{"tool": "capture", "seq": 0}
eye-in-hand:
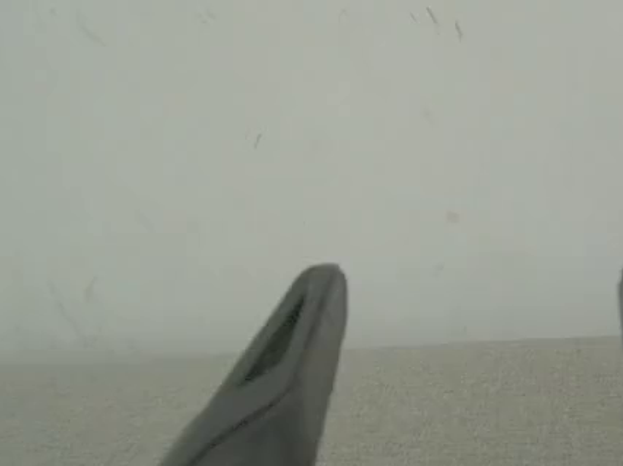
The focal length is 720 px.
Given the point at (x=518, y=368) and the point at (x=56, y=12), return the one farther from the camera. the point at (x=56, y=12)
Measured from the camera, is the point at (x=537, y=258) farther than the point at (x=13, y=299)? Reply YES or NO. NO
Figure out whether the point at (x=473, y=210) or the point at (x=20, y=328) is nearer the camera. The point at (x=473, y=210).
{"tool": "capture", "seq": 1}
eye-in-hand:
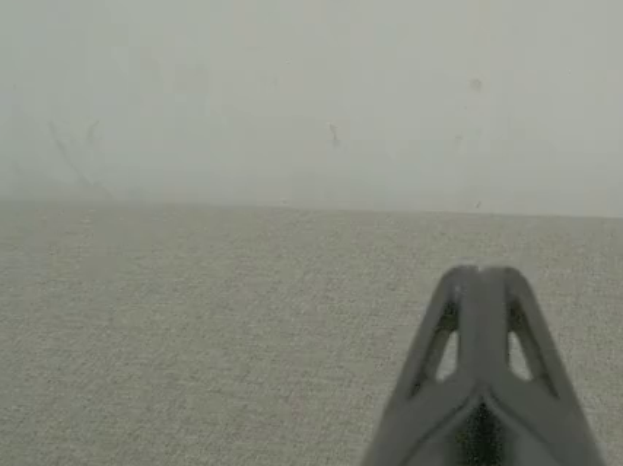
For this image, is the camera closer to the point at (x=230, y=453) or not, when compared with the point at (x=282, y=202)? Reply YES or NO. YES
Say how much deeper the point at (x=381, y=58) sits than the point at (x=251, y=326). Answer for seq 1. Roughly 8.3 in.
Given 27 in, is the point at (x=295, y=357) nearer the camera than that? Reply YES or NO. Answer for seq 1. YES
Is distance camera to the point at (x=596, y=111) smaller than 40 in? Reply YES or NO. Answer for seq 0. YES
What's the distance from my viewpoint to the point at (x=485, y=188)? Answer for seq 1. It's 24.0 in away.
